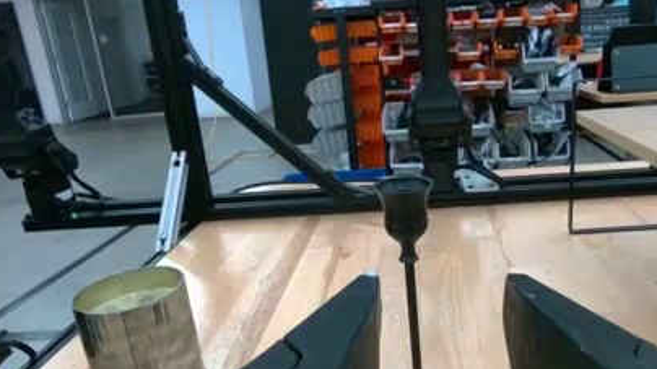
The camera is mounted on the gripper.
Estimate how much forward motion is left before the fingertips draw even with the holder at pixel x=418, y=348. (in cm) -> 16.2 cm forward.
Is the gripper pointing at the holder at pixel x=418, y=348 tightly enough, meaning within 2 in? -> nope
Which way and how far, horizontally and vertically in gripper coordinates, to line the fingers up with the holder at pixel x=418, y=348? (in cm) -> 0.6 cm right, 13.1 cm down.
